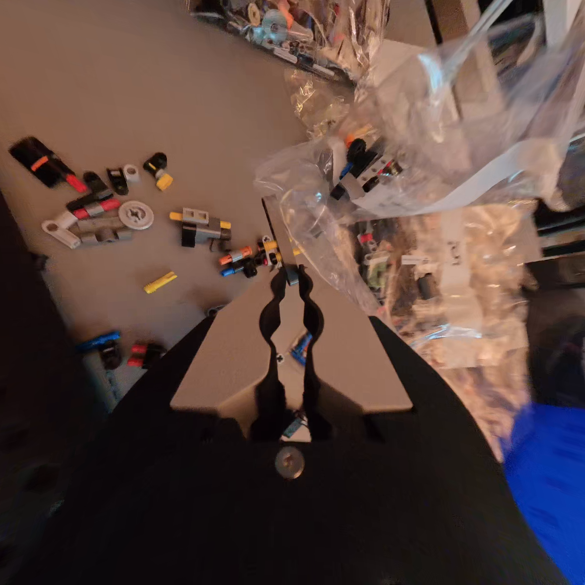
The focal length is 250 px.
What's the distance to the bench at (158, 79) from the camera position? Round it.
17 cm.

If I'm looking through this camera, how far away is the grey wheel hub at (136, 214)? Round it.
The depth is 16 cm.

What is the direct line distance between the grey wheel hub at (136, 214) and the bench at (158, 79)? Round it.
My estimate is 10 cm.

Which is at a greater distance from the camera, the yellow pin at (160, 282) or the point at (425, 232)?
The point at (425, 232) is the more distant one.

